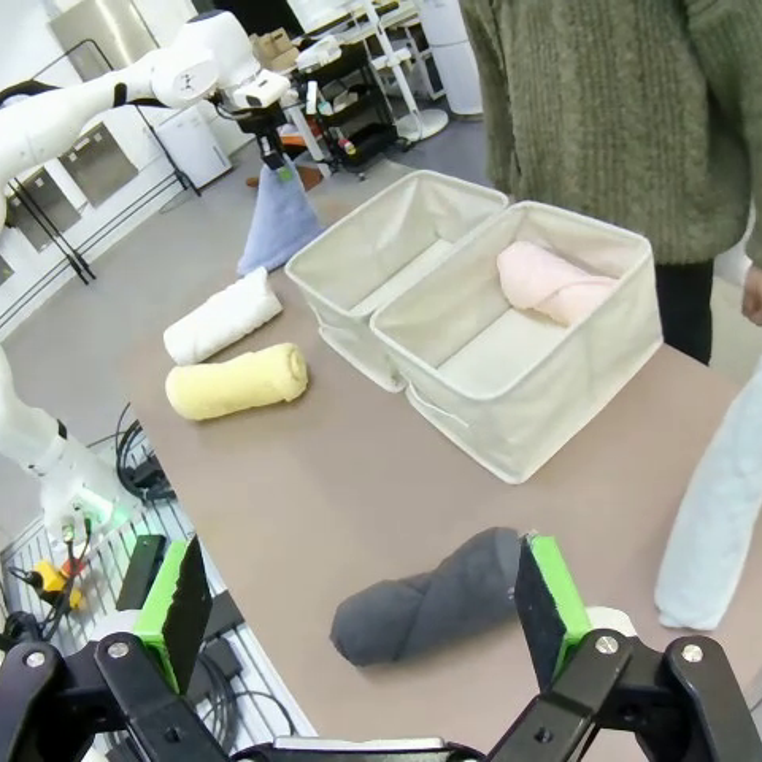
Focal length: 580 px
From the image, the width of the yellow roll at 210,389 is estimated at 7.0 cm.
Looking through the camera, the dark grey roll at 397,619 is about 49.2 cm away.
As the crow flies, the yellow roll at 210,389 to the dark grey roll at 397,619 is 47.5 cm.
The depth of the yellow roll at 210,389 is 83.6 cm.
